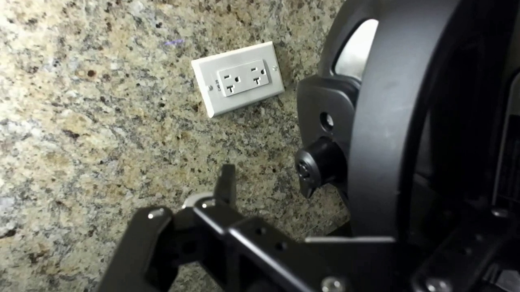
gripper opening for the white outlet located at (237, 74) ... 2.8 in
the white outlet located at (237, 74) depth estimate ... 15.1 in
